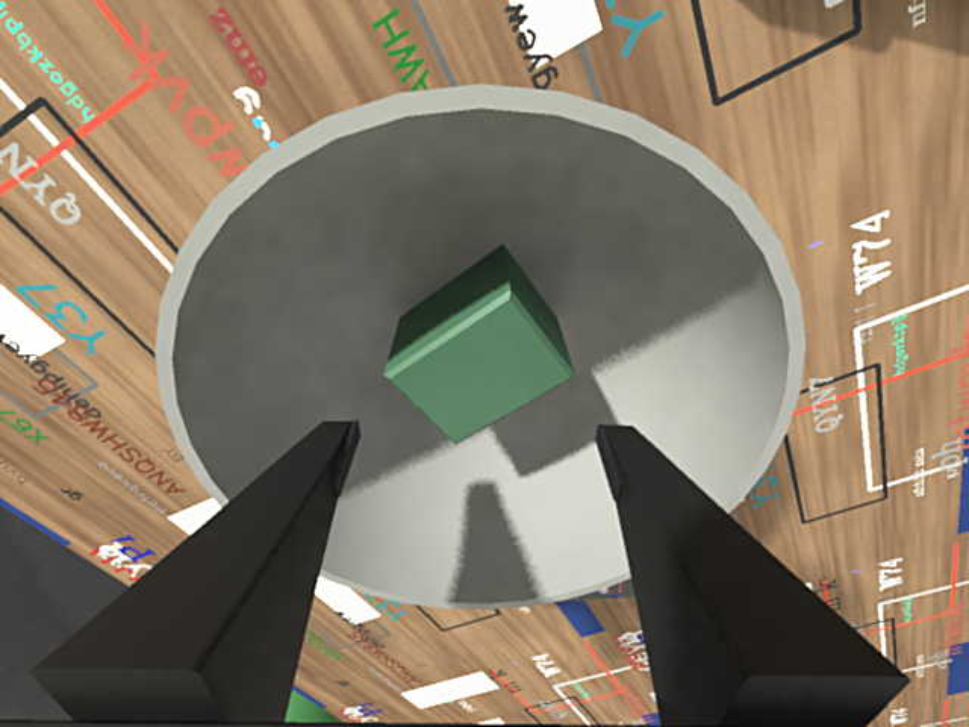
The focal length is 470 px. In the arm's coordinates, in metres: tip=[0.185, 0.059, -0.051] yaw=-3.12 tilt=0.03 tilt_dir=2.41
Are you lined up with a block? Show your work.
Block: pixel (479, 349)
Spot straight below the gripper: (477, 399)
Offset right in the image ≈ -0.001 m
Offset up in the image ≈ 0.014 m
Image right, in the arm's axes = (cos(yaw), sin(yaw)) = (cos(-3.12), sin(-3.12)) = (-1.000, -0.022)
Image up, in the arm's axes = (-sin(yaw), cos(yaw)) = (0.022, -1.000)
Move = offset right × image right + offset up × image up = -0.001 × (-1.000, -0.022) + 0.014 × (0.022, -1.000) = (0.001, -0.014) m
New position = tip + move = (0.185, 0.059) + (0.001, -0.014) = (0.186, 0.045) m
Distance to move = √(0.001² + (-0.014)²) = 0.014 m
Lined up (within 0.02 m)? 0.014 < 0.02, so yes
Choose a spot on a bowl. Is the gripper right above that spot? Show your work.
Bowl: pixel (409, 221)
Spot straight below the gripper: (477, 399)
Offset right in the image ≈ -0.017 m
Offset up in the image ≈ 0.034 m
Image right, in the arm's axes = (cos(yaw), sin(yaw)) = (cos(-3.12), sin(-3.12)) = (-1.000, -0.022)
Image up, in the arm's axes = (-sin(yaw), cos(yaw)) = (0.022, -1.000)
Move = offset right × image right + offset up × image up = -0.017 × (-1.000, -0.022) + 0.034 × (0.022, -1.000) = (0.018, -0.034) m
New position = tip + move = (0.185, 0.059) + (0.018, -0.034) = (0.203, 0.025) m
Distance to move = √(0.018² + (-0.034)²) = 0.038 m
Lined up (within 0.02 m)? 0.038 ≥ 0.02, so no
